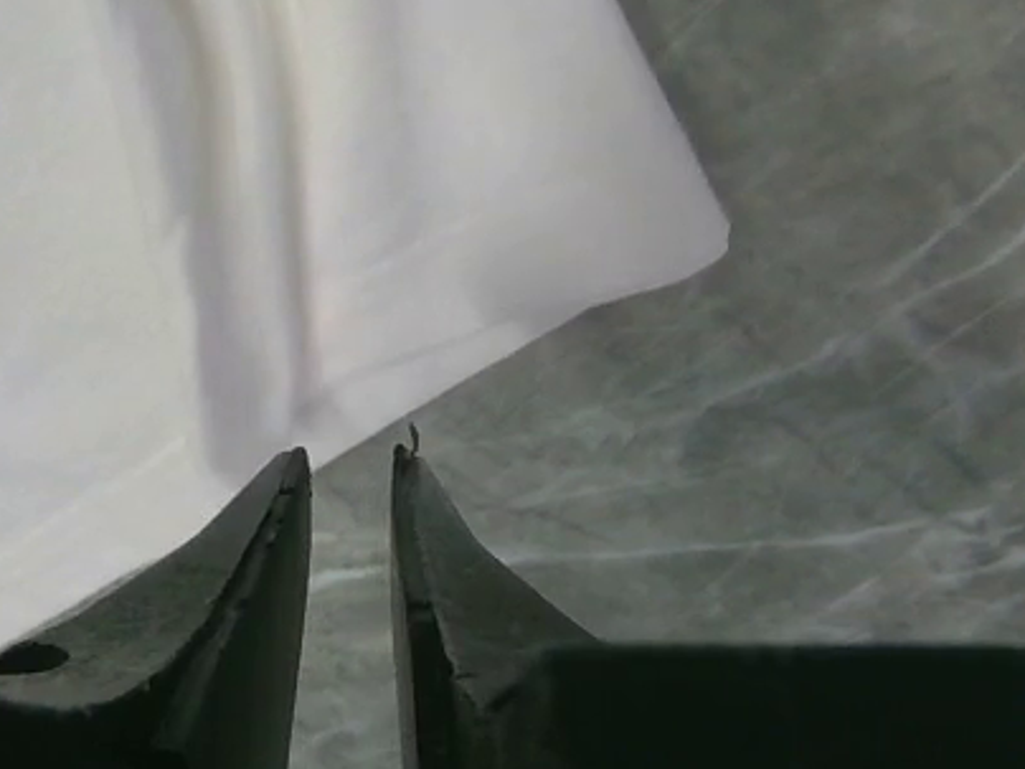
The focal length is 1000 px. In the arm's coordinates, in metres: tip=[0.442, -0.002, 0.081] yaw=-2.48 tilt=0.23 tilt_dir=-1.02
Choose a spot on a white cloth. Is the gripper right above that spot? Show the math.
White cloth: pixel (72, 128)
Going straight down, the gripper lands at: (350, 253)
Gap right in the image ≈ -0.051 m
Gap up in the image ≈ 0.026 m
Image right, in the arm's axes = (cos(yaw), sin(yaw)) = (cos(-2.48), sin(-2.48)) = (-0.789, -0.614)
Image up, in the arm's axes = (-sin(yaw), cos(yaw)) = (0.614, -0.789)
Move = gap right × image right + gap up × image up = -0.051 × (-0.789, -0.614) + 0.026 × (0.614, -0.789) = (0.056, 0.011) m
Target = tip + move = (0.442, -0.002) + (0.056, 0.011) = (0.498, 0.009) m
Distance to move = √(0.056² + 0.011²) = 0.057 m
Lined up (within 0.02 m)? 0.057 ≥ 0.02, so no
